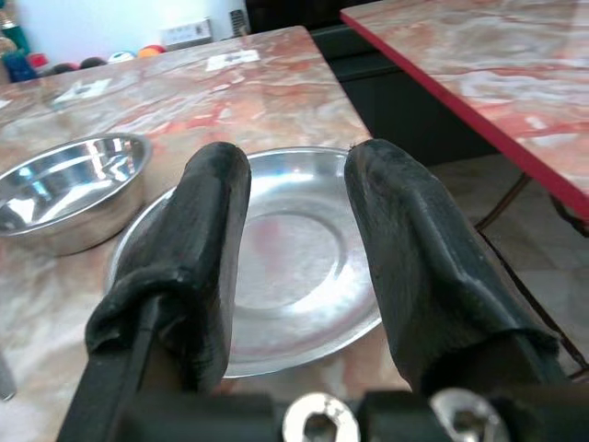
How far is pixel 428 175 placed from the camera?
0.234ft

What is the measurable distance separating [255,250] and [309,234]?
0.040 m

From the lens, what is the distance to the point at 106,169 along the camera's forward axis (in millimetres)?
338

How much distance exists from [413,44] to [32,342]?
0.590 m

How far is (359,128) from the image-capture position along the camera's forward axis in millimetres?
388

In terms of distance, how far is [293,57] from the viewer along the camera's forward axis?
657mm

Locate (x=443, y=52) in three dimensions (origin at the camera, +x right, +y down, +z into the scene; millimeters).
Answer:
(214, -226, 509)

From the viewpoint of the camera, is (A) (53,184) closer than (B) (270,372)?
No

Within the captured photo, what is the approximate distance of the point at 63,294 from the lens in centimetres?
25.5

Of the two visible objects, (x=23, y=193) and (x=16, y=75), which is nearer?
(x=23, y=193)

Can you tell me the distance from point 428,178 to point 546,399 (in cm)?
4.0

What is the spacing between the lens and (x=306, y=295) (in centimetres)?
21.7

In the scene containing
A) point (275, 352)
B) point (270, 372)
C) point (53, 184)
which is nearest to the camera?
point (270, 372)

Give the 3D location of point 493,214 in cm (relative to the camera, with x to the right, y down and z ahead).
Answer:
(57.3, -0.1, 102.3)

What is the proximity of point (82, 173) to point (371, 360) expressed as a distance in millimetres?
306

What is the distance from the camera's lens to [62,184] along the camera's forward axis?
1.111 feet

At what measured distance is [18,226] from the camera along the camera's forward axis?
308mm

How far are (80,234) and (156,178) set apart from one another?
104mm

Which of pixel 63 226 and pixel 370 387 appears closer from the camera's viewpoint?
pixel 370 387

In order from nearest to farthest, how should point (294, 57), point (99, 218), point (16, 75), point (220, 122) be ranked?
point (99, 218) < point (220, 122) < point (294, 57) < point (16, 75)

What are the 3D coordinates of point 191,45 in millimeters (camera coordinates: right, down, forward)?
(-340, -585, 1273)

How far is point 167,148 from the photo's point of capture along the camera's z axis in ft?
1.399

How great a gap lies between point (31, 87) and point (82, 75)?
0.110 metres
